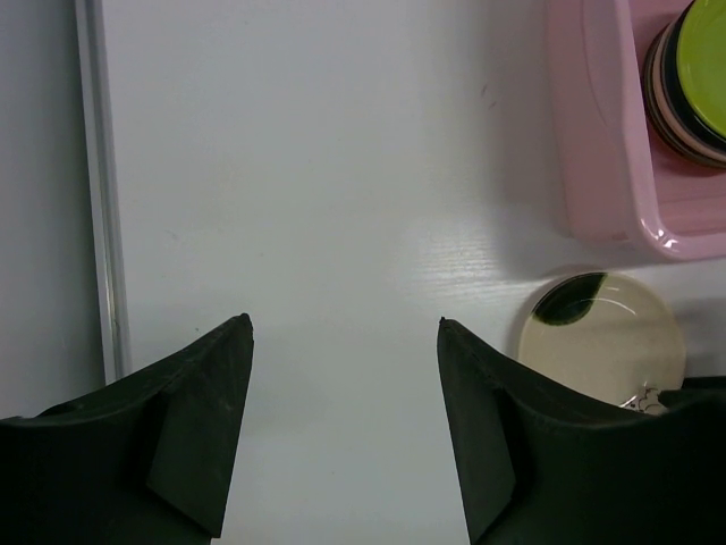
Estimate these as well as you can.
Distance of the spot at pixel (210, 149) from camera < 20cm? Reply YES or NO.
Answer:
NO
Distance of the spot at pixel (186, 220) from camera < 90cm? Reply YES or NO.
Answer:
YES
Distance of the spot at pixel (286, 528) from camera < 29cm? Reply YES or NO.
Answer:
NO
Distance of the spot at pixel (398, 351) from camera < 99cm? Reply YES or NO.
Answer:
YES
Distance of the spot at pixel (314, 59) from camera < 20cm? Reply YES or NO.
Answer:
NO
Distance of the spot at pixel (180, 105) from camera < 100cm? Reply YES or NO.
Answer:
YES
Is the spot at pixel (427, 132) less than 30cm out from the lens? Reply YES or NO.
Answer:
NO
Tell me how far it is between the spot at pixel (180, 105) and the spot at pixel (427, 132). [cm]
Answer:
Approx. 23.0cm
